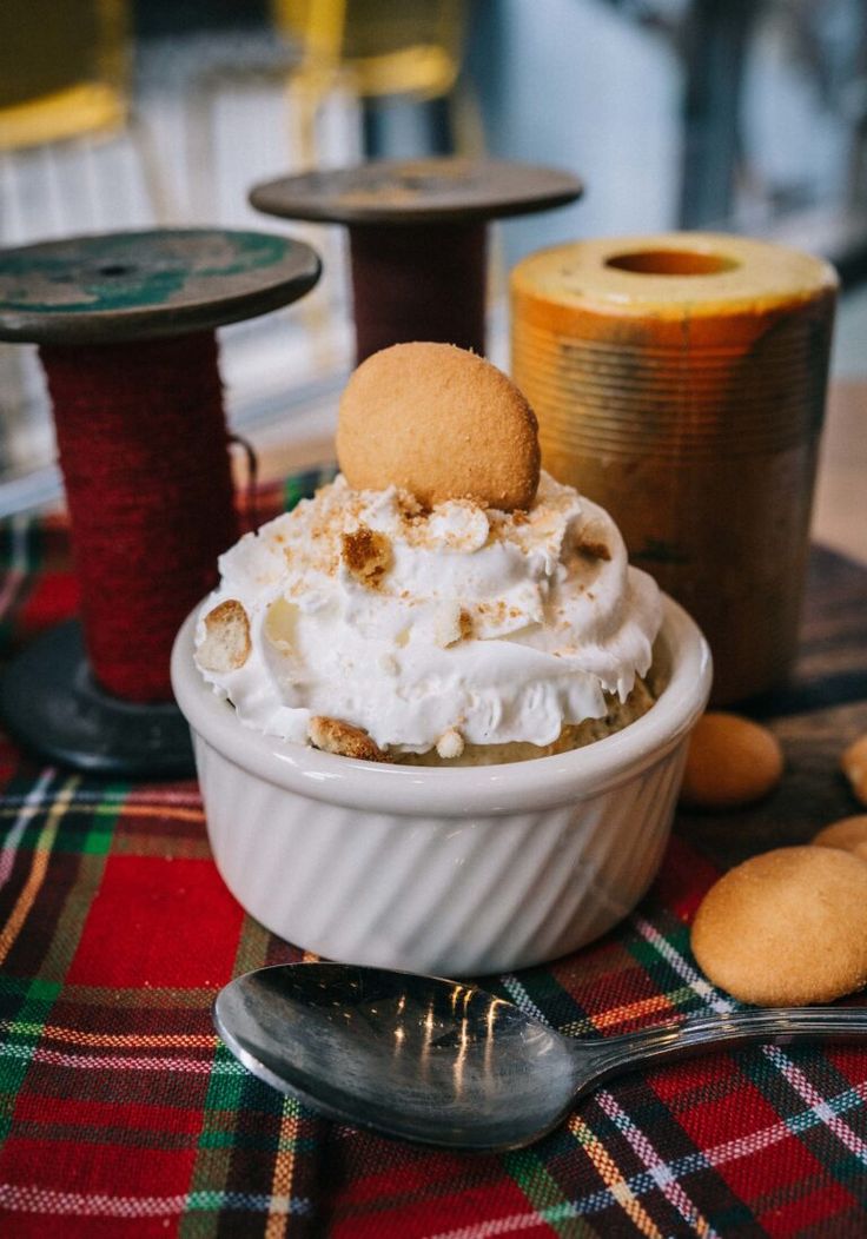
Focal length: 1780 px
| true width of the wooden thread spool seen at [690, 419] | 70 millimeters. |
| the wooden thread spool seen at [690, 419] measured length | 108 millimeters. |
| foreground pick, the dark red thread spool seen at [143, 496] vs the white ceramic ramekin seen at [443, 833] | The white ceramic ramekin. |
